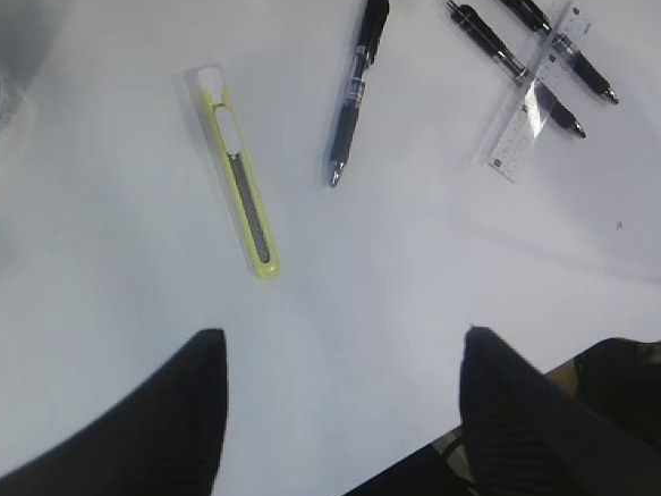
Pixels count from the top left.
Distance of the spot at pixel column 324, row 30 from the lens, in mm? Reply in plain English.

I'd say 363 mm.

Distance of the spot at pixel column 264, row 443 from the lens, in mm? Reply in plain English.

I'd say 329 mm.

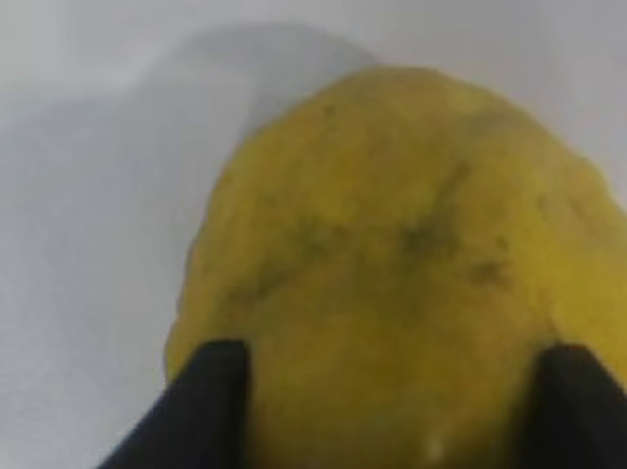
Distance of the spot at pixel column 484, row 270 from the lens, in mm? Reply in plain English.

I'd say 114 mm.

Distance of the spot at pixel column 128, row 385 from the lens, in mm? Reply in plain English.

I'd say 179 mm.

